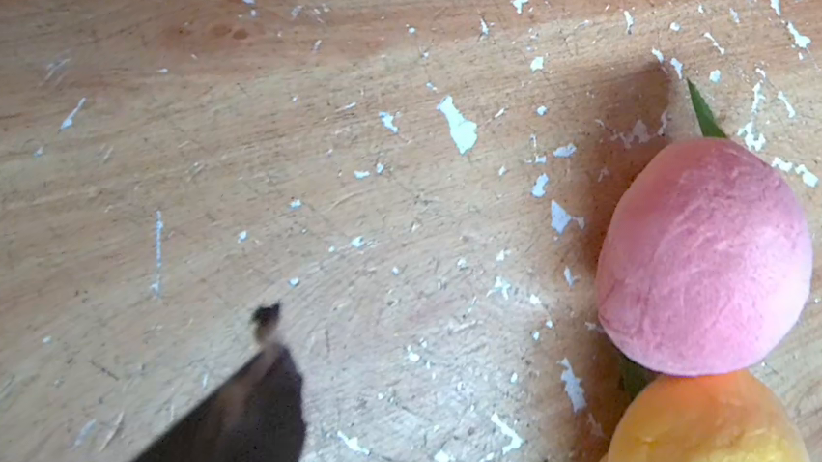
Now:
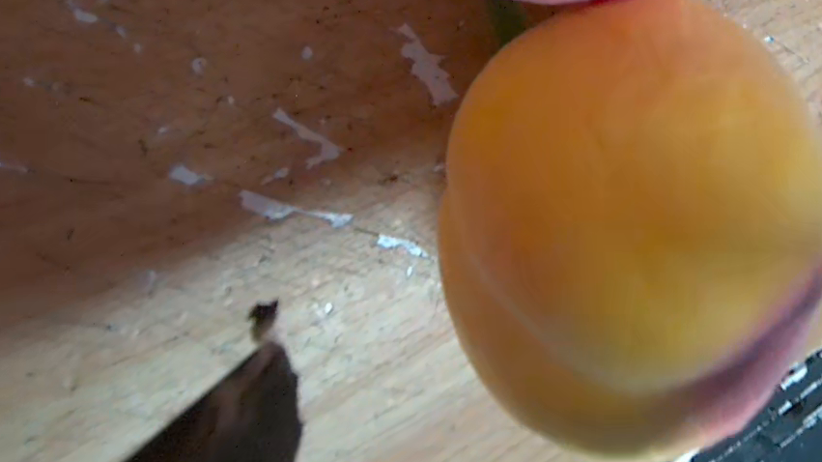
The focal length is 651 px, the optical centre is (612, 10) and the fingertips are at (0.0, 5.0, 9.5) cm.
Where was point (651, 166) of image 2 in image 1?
out of view
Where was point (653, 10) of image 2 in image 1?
[729, 383]
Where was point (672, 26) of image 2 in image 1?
[741, 395]
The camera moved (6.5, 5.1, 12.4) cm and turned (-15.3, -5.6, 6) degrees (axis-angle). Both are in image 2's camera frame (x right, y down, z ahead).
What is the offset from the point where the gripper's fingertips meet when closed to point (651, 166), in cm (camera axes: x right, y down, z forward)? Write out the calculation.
In image 1: out of view, so can't triangulate
Estimated depth ≈ 9.8 cm
Right of the camera = (x − centre x) × depth / focal length = (651 − 612) × 9.8 / 651 = 0.6 cm
Down from the camera = (y − centre y) × depth / focal length = (166 − 10) × 9.8 / 651 = 2.3 cm
Offset = (right, down, depth) − fingertips = (0.6, 2.3, 9.8) − (0.0, 5.0, 9.5) = (0.6, -2.7, 0.3) cm
Would the fingertips close on that exact spot? no
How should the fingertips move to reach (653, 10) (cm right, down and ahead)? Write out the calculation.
In image 1: (729, 383)
Lens distortion: small, but non-square pixels can throw off triangulation
Estimated depth ≈ 11.6 cm
Right of the camera = (x − centre x) × depth / focal length = (653 − 612) × 11.6 / 651 = 0.7 cm
Down from the camera = (y − centre y) × depth / focal length = (10 − 10) × 11.6 / 651 = 0.0 cm
Offset = (right, down, depth) − fingertips = (0.7, 0.0, 11.6) − (0.0, 5.0, 9.5) = (0.7, -5.0, 2.1) cm
Would the fingertips close on that exact spot? no
